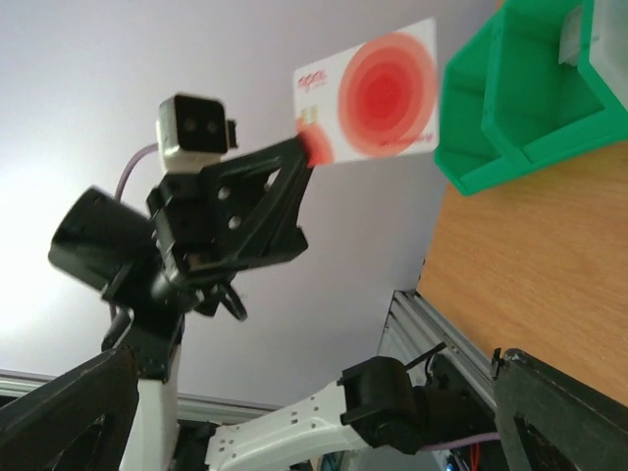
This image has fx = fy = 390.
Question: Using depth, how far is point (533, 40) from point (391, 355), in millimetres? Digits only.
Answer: 536

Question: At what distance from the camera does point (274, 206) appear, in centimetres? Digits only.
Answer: 22.1

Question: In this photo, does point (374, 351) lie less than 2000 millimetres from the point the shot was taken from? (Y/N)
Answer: Y

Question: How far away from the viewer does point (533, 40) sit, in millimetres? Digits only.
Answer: 400

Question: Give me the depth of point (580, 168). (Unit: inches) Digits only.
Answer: 14.3

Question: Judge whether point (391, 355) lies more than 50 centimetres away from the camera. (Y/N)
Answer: Y

